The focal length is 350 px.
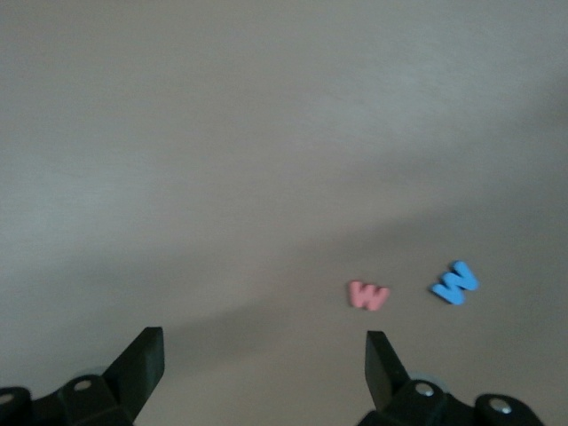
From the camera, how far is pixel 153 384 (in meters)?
0.141

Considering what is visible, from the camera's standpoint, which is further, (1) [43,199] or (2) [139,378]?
(1) [43,199]

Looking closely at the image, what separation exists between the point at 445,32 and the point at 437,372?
0.325 metres

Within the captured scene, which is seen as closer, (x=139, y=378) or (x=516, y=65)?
(x=139, y=378)

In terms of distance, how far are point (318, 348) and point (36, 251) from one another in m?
0.272

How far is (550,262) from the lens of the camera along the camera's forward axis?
0.338 meters

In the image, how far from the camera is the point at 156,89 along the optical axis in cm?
29.8

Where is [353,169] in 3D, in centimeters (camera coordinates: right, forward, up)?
(6.1, 31.6, 4.3)

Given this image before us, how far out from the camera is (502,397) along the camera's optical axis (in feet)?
0.320

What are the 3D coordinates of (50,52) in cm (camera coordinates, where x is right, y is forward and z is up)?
(-20.1, 28.9, 13.9)

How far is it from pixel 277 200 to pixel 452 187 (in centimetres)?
16.6

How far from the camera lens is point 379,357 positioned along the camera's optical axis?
0.125 m

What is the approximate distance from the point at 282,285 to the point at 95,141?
210 millimetres

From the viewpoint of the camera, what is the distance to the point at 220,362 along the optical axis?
32.6cm

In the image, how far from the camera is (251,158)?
309 mm

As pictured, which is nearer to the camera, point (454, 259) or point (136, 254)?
point (136, 254)

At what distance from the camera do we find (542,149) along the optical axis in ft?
1.071

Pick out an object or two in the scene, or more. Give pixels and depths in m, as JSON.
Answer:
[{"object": "small red letter", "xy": [368, 295], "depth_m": 0.321}]
